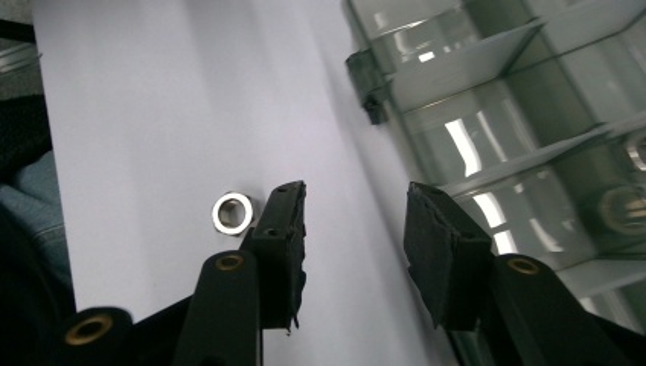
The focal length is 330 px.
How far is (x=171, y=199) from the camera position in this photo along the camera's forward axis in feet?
0.591

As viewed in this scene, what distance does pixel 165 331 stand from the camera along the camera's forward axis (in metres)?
0.061

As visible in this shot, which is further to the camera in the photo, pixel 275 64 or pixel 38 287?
pixel 38 287

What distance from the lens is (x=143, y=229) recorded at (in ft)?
0.587

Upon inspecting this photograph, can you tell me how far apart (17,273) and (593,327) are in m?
0.340

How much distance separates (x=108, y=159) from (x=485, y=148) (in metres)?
0.206

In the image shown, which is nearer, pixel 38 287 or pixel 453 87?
pixel 453 87

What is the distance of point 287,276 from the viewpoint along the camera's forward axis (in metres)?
0.072

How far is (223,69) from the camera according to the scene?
0.192 metres

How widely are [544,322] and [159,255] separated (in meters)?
0.173

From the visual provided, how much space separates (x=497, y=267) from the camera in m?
0.066

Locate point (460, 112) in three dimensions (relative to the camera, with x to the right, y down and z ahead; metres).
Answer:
(0.070, -0.035, 0.166)

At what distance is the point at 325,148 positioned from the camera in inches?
6.84

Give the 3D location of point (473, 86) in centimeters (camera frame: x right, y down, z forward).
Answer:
(7.6, -4.9, 16.6)

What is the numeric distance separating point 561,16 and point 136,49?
22.3 cm

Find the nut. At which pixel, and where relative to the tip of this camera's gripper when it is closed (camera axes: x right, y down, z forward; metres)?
(232, 212), offset (-0.055, 0.009, 0.059)

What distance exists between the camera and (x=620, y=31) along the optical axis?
0.162 m

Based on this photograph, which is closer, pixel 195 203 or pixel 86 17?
pixel 195 203
